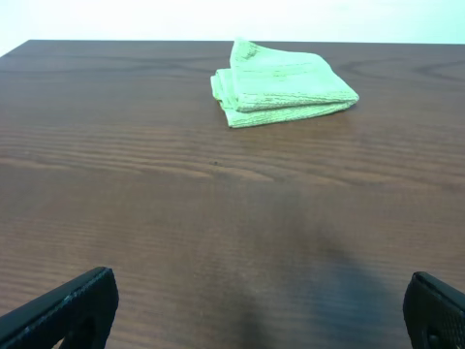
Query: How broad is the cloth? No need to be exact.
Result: 0.15 metres
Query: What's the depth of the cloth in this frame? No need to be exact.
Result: 0.37 metres
